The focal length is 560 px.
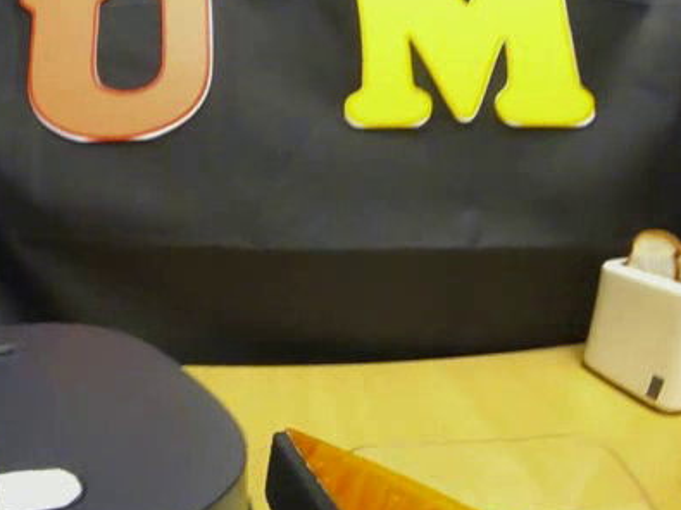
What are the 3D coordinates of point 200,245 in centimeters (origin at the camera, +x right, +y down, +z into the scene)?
(-17.6, -1.3, 67.5)

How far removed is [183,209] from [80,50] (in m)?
0.298

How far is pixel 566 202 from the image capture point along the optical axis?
0.687m

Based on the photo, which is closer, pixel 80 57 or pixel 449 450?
pixel 449 450

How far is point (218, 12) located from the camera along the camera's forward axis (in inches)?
25.35

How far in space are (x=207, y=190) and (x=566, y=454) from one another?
1.792 ft

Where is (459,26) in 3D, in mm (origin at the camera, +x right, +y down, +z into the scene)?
(171, -310, 628)

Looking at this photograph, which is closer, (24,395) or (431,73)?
(24,395)

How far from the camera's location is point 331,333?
74.0 centimetres

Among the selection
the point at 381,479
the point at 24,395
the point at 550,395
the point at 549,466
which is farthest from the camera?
the point at 550,395

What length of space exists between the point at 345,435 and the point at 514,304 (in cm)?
33.6

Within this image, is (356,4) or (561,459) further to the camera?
(356,4)

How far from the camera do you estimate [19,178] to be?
2.091ft

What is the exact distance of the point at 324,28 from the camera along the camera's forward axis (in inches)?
25.42

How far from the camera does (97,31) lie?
641 millimetres

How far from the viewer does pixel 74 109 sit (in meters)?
0.646

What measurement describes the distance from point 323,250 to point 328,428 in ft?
0.818

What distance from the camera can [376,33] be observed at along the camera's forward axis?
2.100ft

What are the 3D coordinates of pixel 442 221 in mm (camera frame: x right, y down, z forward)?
(131, -45, 689)

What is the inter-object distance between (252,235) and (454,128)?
29.8cm

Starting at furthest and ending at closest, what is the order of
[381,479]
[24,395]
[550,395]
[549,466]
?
[550,395], [549,466], [24,395], [381,479]

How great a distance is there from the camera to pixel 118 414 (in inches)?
7.74

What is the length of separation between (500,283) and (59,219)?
23.71 inches
